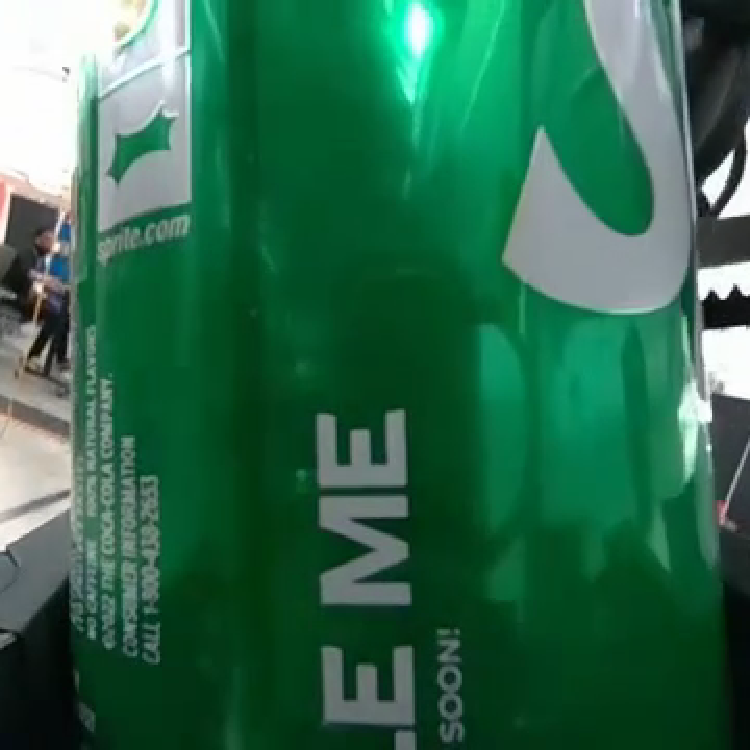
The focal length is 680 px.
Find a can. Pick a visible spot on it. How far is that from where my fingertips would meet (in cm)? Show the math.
Where the fingertips would meet: at (362, 498), depth ~ 11.0 cm
Can: at (401, 376), depth ~ 5.5 cm
Ahead = object depth - fingertip depth = 5.5 - 11.0 = -5.5 cm
Right of the fingertips ~ -0.2 cm
Down from the fingertips ~ -1.9 cm
Distance = sqrt(ahead**2 + right**2 + down**2) = sqrt((-5.5)**2 + (-0.2)**2 + (-1.9)**2) = 5.8 cm
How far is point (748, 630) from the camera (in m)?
0.064
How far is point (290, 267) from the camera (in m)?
0.057
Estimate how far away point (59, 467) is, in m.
3.995
